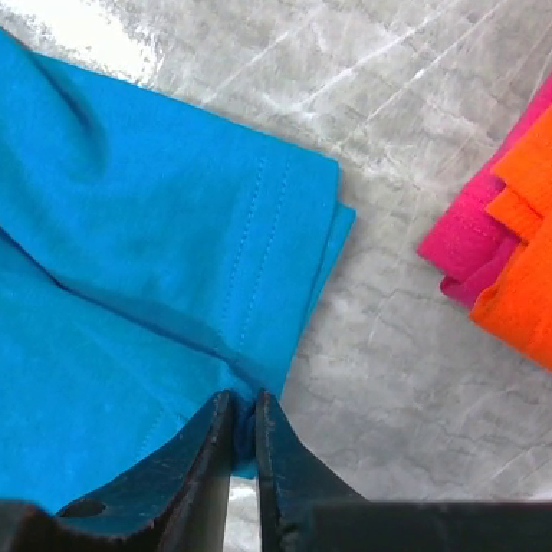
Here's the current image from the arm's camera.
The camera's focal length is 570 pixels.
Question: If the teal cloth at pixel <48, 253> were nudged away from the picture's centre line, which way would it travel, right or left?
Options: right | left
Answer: left

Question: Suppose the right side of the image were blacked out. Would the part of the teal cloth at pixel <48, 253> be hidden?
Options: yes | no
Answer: no

